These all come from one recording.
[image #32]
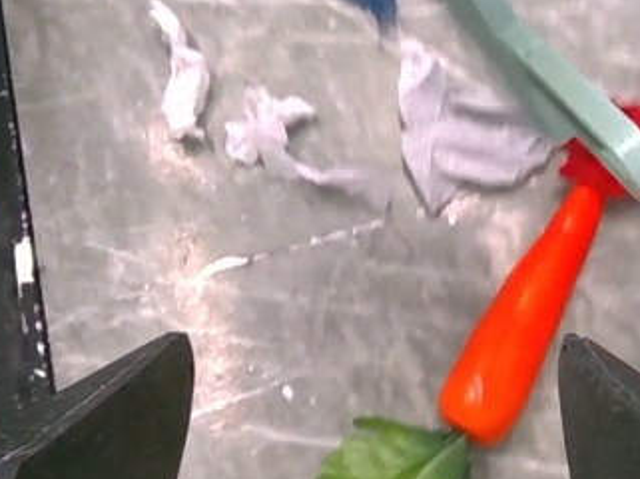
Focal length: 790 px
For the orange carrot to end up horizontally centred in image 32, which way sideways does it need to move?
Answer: left
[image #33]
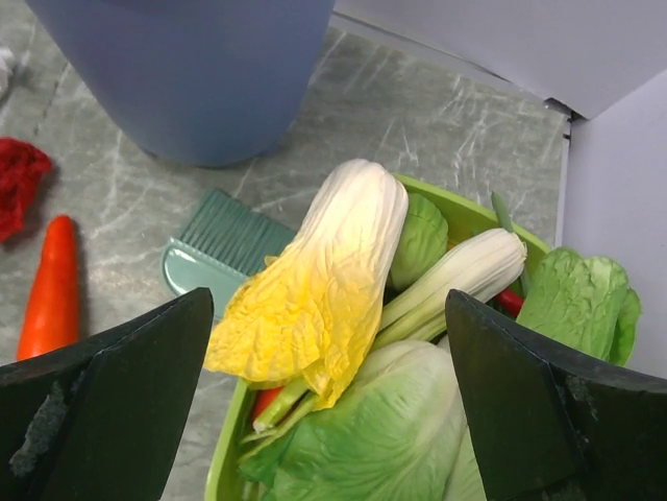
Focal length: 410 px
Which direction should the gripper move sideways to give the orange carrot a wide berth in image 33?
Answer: right
